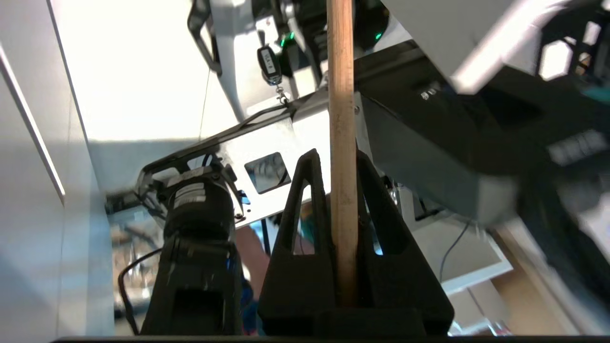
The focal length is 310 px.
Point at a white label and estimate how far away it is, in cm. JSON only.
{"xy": [268, 60], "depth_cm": 45.4}
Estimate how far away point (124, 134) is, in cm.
104.9
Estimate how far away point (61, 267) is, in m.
0.574
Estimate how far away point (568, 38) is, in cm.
42.8
